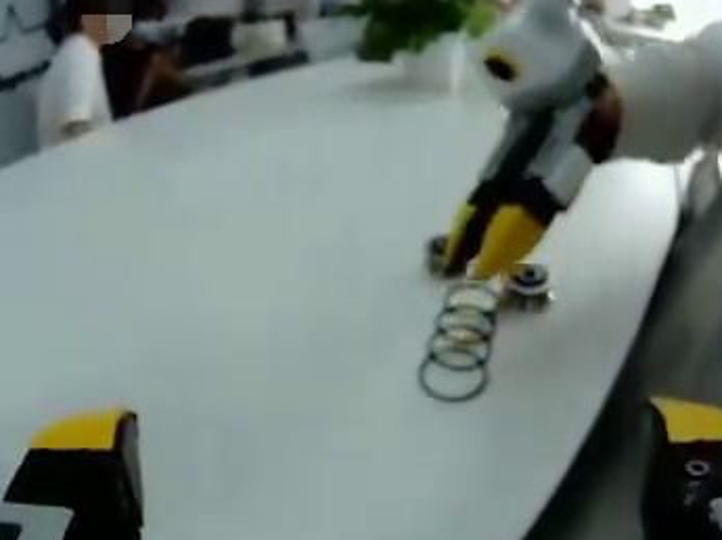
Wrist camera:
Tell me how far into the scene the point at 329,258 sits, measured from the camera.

Maybe 0.404 m.

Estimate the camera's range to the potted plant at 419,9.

It's about 0.798 m away.

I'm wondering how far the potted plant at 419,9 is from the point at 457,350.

I get 0.776 m.

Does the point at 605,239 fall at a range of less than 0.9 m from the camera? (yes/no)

Yes

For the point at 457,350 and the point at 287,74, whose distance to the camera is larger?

The point at 287,74, I'd say.

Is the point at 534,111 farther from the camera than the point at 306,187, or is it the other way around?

The point at 306,187 is the farther one.

